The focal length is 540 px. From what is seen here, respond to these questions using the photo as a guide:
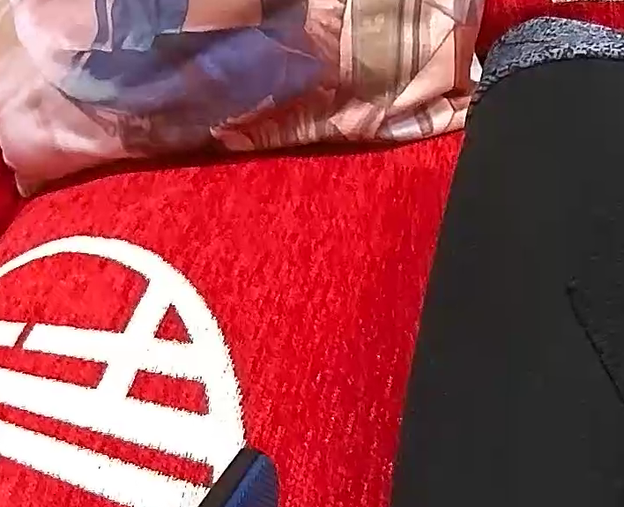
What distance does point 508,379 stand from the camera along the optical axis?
110mm

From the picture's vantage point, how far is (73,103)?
309mm

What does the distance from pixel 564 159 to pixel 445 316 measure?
5.6cm

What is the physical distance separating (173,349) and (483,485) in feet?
0.514

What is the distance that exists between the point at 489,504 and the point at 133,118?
0.282 meters

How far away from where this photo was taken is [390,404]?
180mm

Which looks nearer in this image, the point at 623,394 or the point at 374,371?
the point at 623,394

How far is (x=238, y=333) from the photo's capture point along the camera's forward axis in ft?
0.726

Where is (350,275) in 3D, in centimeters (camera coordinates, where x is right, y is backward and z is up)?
(1.6, -22.6, -0.9)

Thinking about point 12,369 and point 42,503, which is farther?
point 12,369

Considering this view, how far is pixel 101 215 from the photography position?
1.036 ft

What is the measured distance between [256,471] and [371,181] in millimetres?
185

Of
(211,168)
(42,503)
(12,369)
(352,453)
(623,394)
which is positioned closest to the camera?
(623,394)

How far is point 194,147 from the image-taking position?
1.017 feet

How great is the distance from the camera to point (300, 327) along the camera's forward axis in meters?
0.215

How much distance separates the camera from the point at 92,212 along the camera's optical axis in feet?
1.063

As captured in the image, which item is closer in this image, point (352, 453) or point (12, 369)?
point (352, 453)

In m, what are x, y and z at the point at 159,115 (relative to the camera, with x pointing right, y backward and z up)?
(-0.090, -0.297, 0.078)

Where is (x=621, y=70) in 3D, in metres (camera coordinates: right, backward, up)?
(0.095, -0.147, 0.062)

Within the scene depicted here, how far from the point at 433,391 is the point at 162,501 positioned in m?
0.120

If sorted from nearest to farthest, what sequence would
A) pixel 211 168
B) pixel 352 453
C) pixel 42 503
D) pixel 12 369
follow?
pixel 352 453 → pixel 42 503 → pixel 12 369 → pixel 211 168

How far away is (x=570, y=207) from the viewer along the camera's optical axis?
0.128 meters

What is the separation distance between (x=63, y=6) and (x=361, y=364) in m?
0.265
